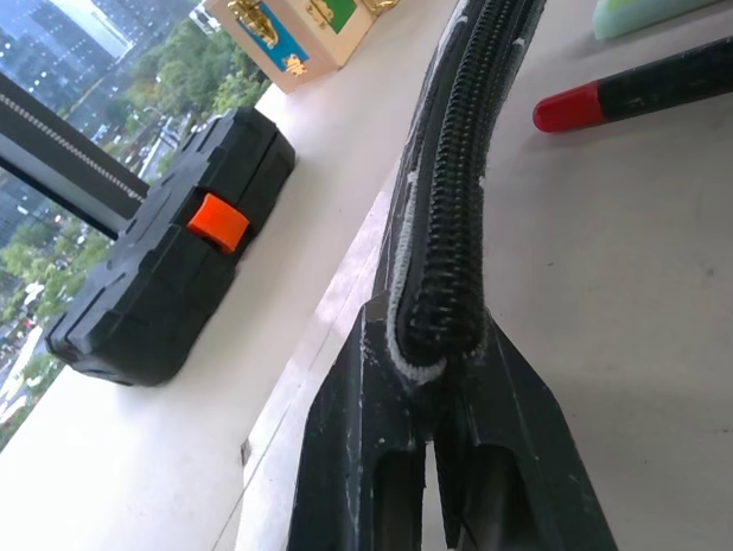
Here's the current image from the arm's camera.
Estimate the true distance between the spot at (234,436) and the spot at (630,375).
0.172 metres
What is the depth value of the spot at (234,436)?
0.223 metres
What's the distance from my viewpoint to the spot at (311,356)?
0.220 metres
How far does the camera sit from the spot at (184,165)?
0.352 metres
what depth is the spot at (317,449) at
0.061 metres
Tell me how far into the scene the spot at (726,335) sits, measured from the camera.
0.118 metres
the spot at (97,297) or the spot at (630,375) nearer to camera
the spot at (630,375)
